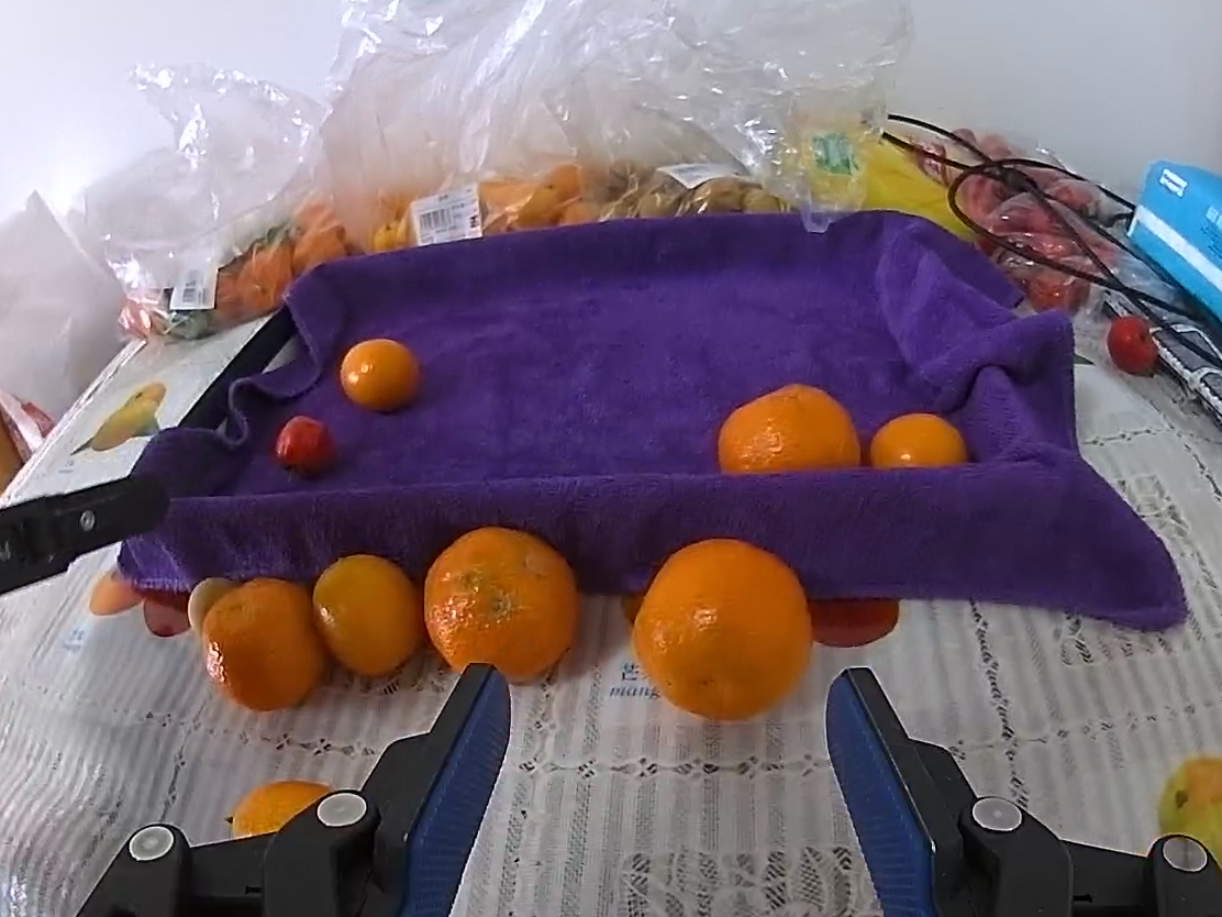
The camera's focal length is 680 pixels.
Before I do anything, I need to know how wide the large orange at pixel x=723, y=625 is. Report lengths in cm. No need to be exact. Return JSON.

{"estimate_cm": 4}

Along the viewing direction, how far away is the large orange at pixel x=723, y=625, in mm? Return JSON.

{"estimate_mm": 148}

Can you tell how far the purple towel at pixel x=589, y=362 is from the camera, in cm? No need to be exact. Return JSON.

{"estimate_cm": 28}

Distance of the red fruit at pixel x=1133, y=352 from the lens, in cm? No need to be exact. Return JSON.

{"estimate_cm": 26}

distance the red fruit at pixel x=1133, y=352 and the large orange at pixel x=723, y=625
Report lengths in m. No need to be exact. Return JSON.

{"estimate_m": 0.25}

